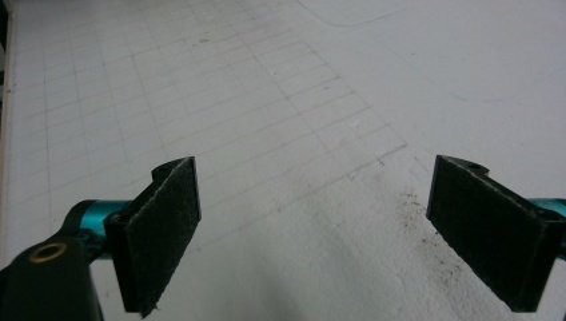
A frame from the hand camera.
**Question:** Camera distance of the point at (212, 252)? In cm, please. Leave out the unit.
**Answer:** 15.3

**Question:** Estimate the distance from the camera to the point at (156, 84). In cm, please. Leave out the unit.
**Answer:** 23.4

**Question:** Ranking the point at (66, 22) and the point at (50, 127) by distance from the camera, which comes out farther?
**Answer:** point at (66, 22)

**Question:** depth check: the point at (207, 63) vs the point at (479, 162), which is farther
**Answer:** point at (207, 63)

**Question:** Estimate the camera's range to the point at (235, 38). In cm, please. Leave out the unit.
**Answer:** 26.9

